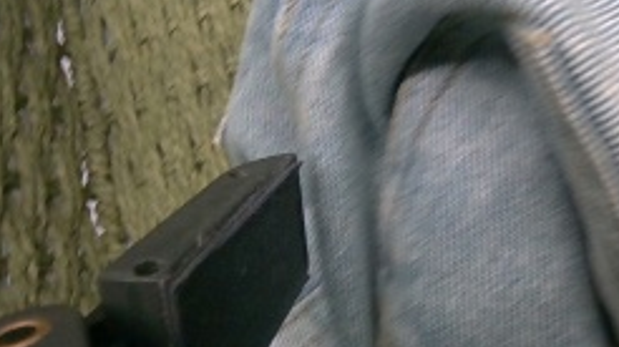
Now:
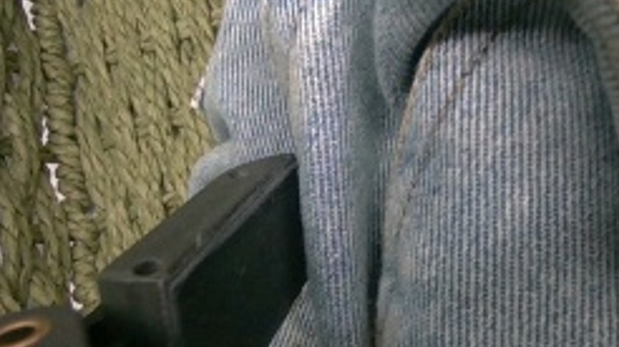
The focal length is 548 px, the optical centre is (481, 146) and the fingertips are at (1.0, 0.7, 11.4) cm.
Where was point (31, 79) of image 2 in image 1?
[72, 128]
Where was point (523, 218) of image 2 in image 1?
[484, 206]
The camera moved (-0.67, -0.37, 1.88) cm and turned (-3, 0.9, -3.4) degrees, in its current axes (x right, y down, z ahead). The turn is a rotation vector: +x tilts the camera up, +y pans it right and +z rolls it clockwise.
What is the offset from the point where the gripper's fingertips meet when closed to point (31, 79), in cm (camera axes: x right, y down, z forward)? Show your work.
Same point in image 1: (72, 128)
Lens distortion: small
Without the rotation = (72, 128) rotated by (3, -0.9, 3.4) degrees = (59, 74)
Disparity in x = 59 - 31 = 28 px
Pixels from centre = 59 - 481 = -422 px
Depth = (focal length · move right - pixels from centre · move ahead) / disparity = (548 · (-0.67) - (-422) · 1.88) / 28 = (-367.16 - (-793.36)) / 28 = 426.2 / 28 = 15.2 cm
Right of the camera = (x - centre x) · depth / focal length = (31 - 481) · 15.2 / 548 = -12.5 cm
Down from the camera = (y - centre y) · depth / focal length = (79 - 146) · 15.2 / 548 = -1.9 cm
From the fingertips = (right, down, depth) - fingertips = (-12.5, -1.9, 15.2) - (1.0, 0.7, 11.4) = (-13.5, -2.6, 3.8) cm
Would the fingertips close on that exact spot? no
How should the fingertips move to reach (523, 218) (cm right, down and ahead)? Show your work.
Same point in image 1: (484, 206)
Lens distortion: small
Without the rotation = (484, 206) rotated by (3, -0.9, 3.4) degrees = (473, 177)
Disparity in x = 473 - 523 = -50 px
Pixels from centre = 473 - 481 = -8 px
Depth = (focal length · move right - pixels from centre · move ahead) / disparity = (548 · (-0.67) - (-8) · 1.88) / (-50) = (-367.16 - (-15.04)) / (-50) = -352.12 / (-50) = 7.0 cm
Right of the camera = (x - centre x) · depth / focal length = (523 - 481) · 7.0 / 548 = 0.5 cm
Down from the camera = (y - centre y) · depth / focal length = (218 - 146) · 7.0 / 548 = 0.9 cm
From the fingertips = (right, down, depth) - fingertips = (0.5, 0.9, 7.0) - (1.0, 0.7, 11.4) = (-0.5, 0.2, -4.4) cm
Would the fingertips close on that exact spot? maybe
